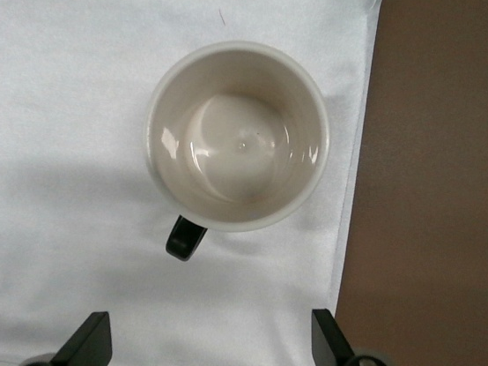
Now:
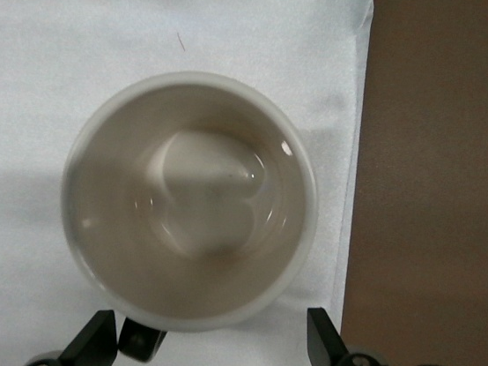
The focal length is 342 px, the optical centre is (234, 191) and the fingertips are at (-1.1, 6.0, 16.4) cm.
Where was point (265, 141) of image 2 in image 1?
[288, 105]
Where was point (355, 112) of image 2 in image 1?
[364, 78]
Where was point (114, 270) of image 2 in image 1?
[176, 189]
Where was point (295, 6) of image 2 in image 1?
out of view
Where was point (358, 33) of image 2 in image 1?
[369, 13]
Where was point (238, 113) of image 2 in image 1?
[269, 76]
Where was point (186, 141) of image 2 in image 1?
[221, 103]
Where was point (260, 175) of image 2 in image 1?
[281, 134]
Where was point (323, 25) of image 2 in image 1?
[341, 5]
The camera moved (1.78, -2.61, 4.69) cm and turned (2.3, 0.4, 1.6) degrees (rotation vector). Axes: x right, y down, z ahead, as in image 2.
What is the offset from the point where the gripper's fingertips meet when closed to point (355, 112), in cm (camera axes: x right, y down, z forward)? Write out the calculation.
Match in image 1: (364, 78)
Lens distortion: small
With the camera's turn undone = (364, 78) rotated by (-2.3, -0.4, -1.6) degrees = (357, 90)
Shift in y = 90 - 112 = -22 px
Pixels from centre = 90 - 191 = -101 px
Depth = (focal length * move down - pixels from centre * move ahead) / shift = (342 * (-2.61) - (-101) * 4.69) / (-22) = (-892.62 - (-473.69)) / (-22) = -418.93 / (-22) = 19.0 cm
Right of the camera = (x - centre x) * depth / focal length = (355 - 234) * 19.0 / 342 = 6.7 cm
Down from the camera = (y - centre y) * depth / focal length = (112 - 191) * 19.0 / 342 = -4.4 cm
From the fingertips = (right, down, depth) - fingertips = (6.7, -4.4, 19.0) - (-1.1, 6.0, 16.4) = (7.8, -10.4, 2.6) cm
Between the fingers? no
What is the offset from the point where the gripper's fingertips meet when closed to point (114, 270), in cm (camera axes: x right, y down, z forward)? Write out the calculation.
Match in image 1: (176, 189)
Lens distortion: small
With the camera's turn undone = (176, 189) rotated by (-2.3, -0.4, -1.6) degrees = (174, 204)
Shift in y = 204 - 270 = -66 px
Pixels from centre = 204 - 191 = 13 px
Depth = (focal length * move down - pixels from centre * move ahead) / shift = (342 * (-2.61) - 13 * 4.69) / (-66) = (-892.62 - 60.97) / (-66) = -953.59 / (-66) = 14.4 cm
Right of the camera = (x - centre x) * depth / focal length = (114 - 234) * 14.4 / 342 = -5.1 cm
Down from the camera = (y - centre y) * depth / focal length = (270 - 191) * 14.4 / 342 = 3.3 cm
From the fingertips = (right, down, depth) - fingertips = (-5.1, 3.3, 14.4) - (-1.1, 6.0, 16.4) = (-4.0, -2.7, -2.0) cm
Between the fingers? no
